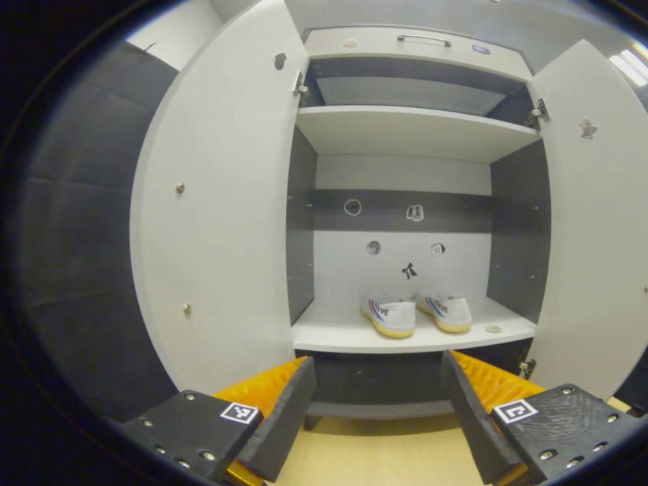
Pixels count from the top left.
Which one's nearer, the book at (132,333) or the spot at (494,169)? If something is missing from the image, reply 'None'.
None
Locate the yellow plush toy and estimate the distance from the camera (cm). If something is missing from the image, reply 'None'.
None
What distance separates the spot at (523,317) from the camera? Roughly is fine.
40 centimetres
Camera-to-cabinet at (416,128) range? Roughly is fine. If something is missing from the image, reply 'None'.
43 centimetres
